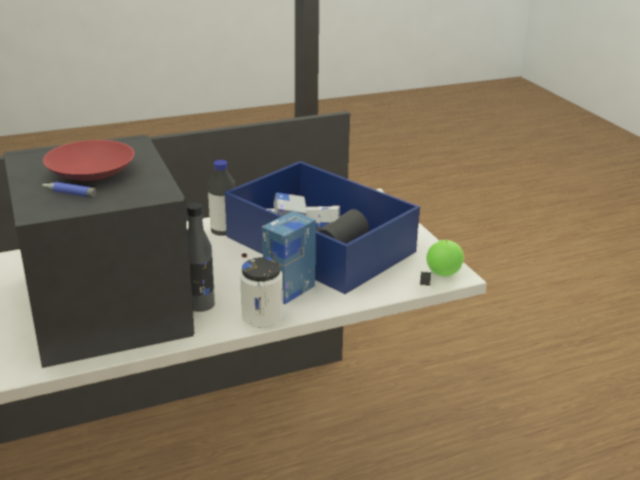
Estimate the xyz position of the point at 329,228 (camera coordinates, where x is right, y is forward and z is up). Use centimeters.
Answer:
(2.1, 184.9, 2.6)

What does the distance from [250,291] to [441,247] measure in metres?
0.457

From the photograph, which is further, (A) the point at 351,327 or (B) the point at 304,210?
(A) the point at 351,327

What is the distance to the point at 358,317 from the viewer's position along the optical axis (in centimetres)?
173.1

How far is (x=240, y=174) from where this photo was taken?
7.664 feet

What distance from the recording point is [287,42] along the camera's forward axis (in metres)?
4.946

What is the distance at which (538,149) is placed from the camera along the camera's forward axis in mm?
4507

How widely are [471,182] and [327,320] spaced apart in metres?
2.562

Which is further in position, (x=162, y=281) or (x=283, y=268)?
(x=283, y=268)

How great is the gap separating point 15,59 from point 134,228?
11.008 feet

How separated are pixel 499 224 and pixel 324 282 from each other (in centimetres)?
207.1

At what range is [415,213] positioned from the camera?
188.4 cm

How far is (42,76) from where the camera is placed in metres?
4.514

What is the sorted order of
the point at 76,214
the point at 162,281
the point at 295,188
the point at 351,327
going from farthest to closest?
the point at 351,327 > the point at 295,188 > the point at 162,281 > the point at 76,214

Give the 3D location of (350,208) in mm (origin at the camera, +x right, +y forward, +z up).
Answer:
(75, 2039, 78)

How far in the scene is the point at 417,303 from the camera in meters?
1.778

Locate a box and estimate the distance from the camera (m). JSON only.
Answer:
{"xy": [292, 252], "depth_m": 1.699}

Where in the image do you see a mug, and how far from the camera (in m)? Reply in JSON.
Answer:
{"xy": [347, 227], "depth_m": 1.856}

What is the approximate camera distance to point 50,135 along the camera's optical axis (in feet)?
15.072
